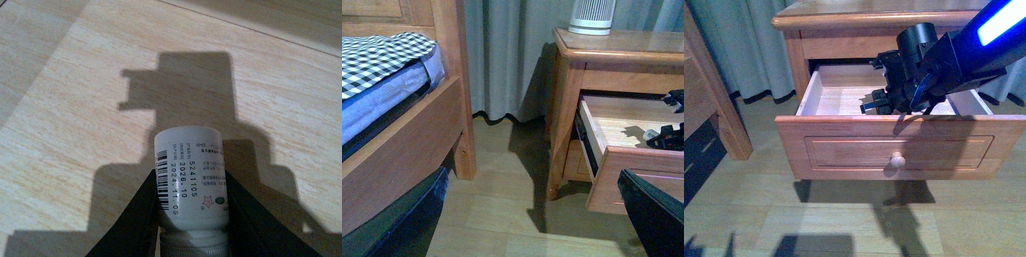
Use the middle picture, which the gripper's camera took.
**How much approach distance remains between the fingertips and the nightstand at 569,107?**
about 40 cm

**How much approach distance remains between the fingertips and the checked cover at 379,59?**
about 29 cm

**Is the nightstand at 569,107 located on the left relative to the gripper in this image?**
no

**Quick one: is the checked cover at 379,59 leftward of the tool tip?**
yes

